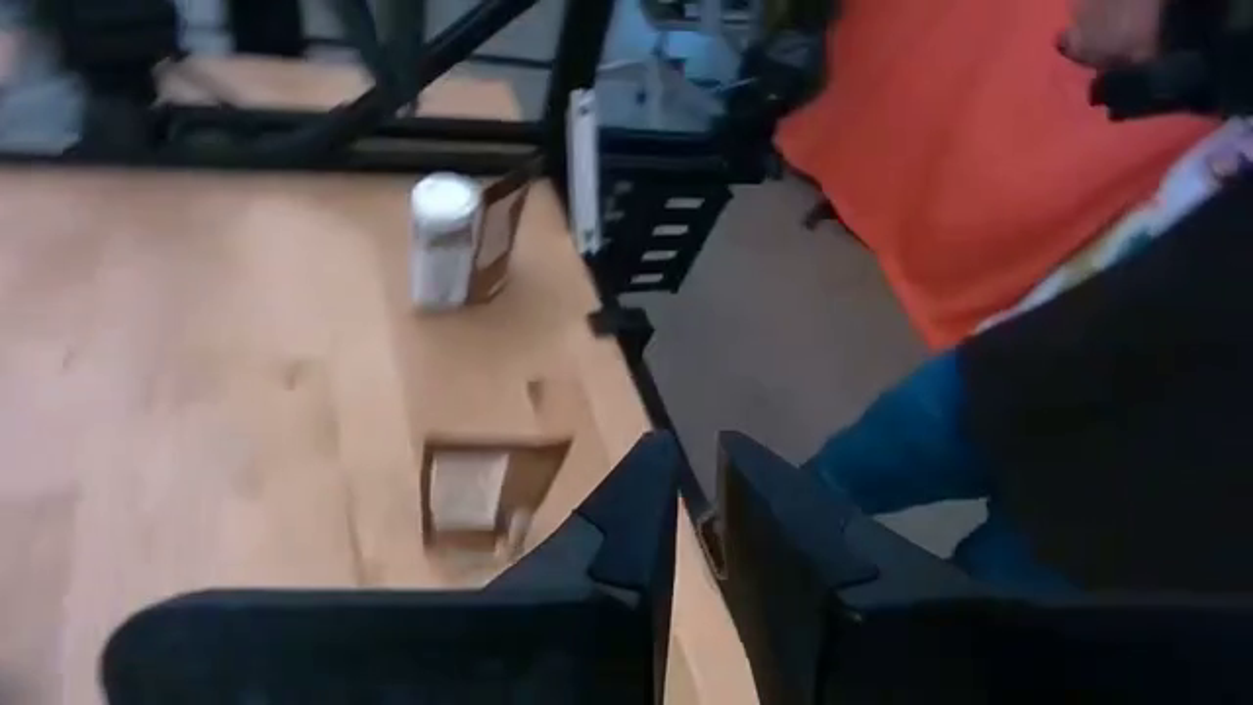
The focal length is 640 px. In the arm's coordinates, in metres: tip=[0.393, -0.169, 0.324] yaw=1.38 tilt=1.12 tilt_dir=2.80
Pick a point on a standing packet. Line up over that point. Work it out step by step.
Standing packet: at (480, 488)
Where the gripper would land: below the image
Offset right in the image ≈ -0.024 m
Offset up in the image ≈ 0.127 m
Image right, in the arm's axes = (cos(yaw), sin(yaw)) = (cos(1.38), sin(1.38)) = (0.190, 0.982)
Image up, in the arm's axes = (-sin(yaw), cos(yaw)) = (-0.982, 0.190)
Move = offset right × image right + offset up × image up = -0.024 × (0.190, 0.982) + 0.127 × (-0.982, 0.190) = (-0.129, 0.001) m
Target = tip + move = (0.393, -0.169) + (-0.129, 0.001) = (0.264, -0.168) m
Length of the move = √((-0.129)² + 0.001²) = 0.129 m
Lined up before the move (within 0.02 m)? 0.129 ≥ 0.02, so no
